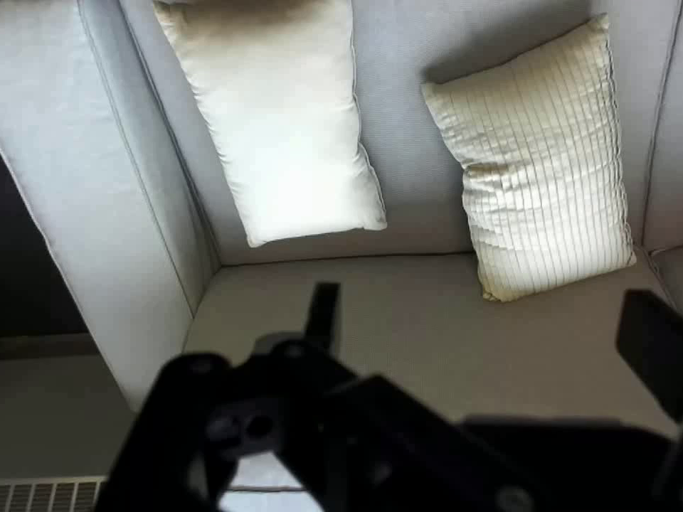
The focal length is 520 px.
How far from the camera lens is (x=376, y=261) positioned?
41.56 inches

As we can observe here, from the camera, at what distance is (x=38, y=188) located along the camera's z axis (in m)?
0.87

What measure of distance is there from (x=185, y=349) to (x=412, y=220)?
1.574ft

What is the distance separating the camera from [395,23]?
0.80m

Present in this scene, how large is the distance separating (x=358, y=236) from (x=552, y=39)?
18.95 inches

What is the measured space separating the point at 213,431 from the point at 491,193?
2.511ft

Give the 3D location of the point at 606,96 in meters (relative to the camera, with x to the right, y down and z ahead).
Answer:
(0.392, -0.236, 0.749)

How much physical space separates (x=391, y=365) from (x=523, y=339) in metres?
0.22

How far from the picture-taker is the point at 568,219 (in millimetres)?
803

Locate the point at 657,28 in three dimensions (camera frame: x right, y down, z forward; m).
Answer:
(0.486, -0.351, 0.776)

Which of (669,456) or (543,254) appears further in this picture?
(543,254)

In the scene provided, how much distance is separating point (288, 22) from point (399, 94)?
0.750ft

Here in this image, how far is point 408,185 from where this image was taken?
0.96m

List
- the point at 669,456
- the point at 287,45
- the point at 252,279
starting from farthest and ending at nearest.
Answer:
the point at 252,279 → the point at 287,45 → the point at 669,456

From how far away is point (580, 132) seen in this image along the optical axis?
748 mm

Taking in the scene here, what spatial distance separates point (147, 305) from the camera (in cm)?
95.8

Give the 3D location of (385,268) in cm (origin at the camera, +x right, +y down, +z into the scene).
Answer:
(8.8, 2.5, 103.6)

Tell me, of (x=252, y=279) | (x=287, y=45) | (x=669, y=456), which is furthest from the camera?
(x=252, y=279)

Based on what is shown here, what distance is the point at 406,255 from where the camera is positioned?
3.426ft

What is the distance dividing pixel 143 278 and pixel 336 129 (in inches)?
17.04

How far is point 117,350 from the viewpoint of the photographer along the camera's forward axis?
3.263ft

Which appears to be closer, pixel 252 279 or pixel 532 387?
pixel 532 387

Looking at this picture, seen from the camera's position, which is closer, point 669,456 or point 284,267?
point 669,456
